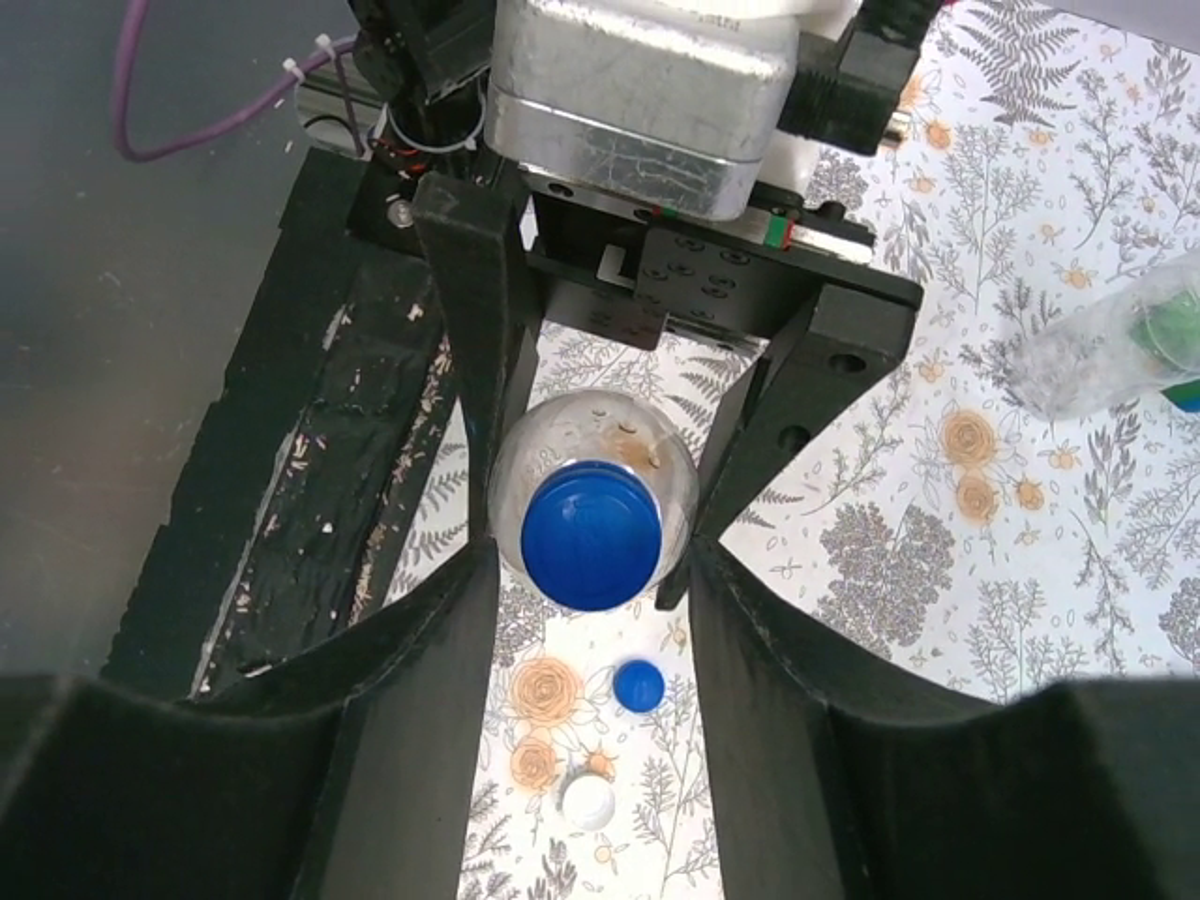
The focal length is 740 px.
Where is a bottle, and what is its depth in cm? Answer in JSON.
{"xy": [593, 488], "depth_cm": 15.3}
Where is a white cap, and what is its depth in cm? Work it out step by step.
Pixel: (589, 801)
Opposite edges: (588, 773), (588, 829)
Size in pixels = 829 − 773 = 56 px
Real size ≈ 3.2 cm
Distance from the camera = focal length × real size / size in pixels = 740 × 3.2 / 56 = 42.3 cm
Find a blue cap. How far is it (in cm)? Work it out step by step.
Pixel: (589, 533)
Opposite edges: (591, 462), (591, 610)
Size in pixels = 610 − 462 = 148 px
Real size ≈ 3.1 cm
Distance from the camera = focal length × real size / size in pixels = 740 × 3.1 / 148 = 15.5 cm
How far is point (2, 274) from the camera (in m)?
0.465
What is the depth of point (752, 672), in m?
0.086
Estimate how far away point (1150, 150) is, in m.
0.563
